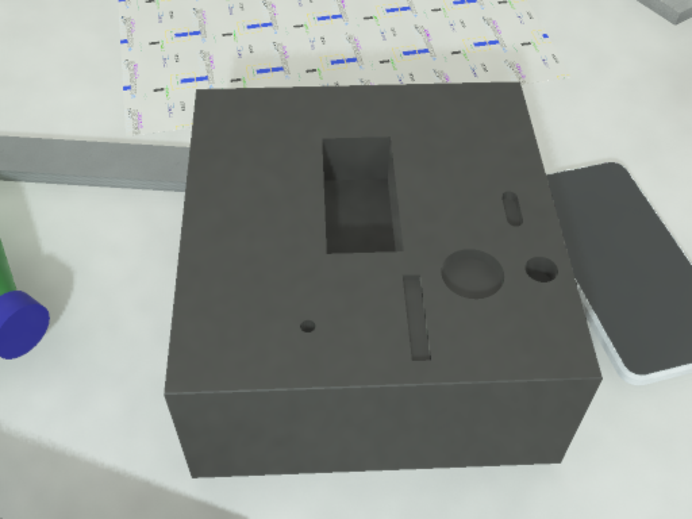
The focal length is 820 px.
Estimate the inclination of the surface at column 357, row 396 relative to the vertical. Around 0°.
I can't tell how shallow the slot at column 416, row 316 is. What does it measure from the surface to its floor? Around 0.3 cm.
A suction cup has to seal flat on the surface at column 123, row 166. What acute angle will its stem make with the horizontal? Around 90°.
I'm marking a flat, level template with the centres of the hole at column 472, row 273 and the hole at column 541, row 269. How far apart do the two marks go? Around 3.0 cm.
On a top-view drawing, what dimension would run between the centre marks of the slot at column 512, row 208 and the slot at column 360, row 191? Around 7.0 cm.
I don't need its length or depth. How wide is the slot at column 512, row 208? Around 0.7 cm.
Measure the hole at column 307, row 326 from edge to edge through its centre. Around 0.6 cm.
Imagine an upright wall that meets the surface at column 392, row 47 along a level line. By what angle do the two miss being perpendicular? Around 0°.
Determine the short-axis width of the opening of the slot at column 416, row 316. Around 0.8 cm.
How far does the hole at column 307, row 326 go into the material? Around 0.6 cm.
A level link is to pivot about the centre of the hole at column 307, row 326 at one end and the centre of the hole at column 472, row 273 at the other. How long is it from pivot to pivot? Around 7.5 cm.
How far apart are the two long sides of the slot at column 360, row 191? Around 3.4 cm.
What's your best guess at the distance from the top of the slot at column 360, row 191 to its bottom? Around 2.9 cm.
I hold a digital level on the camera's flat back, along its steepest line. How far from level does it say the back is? Around 39°.
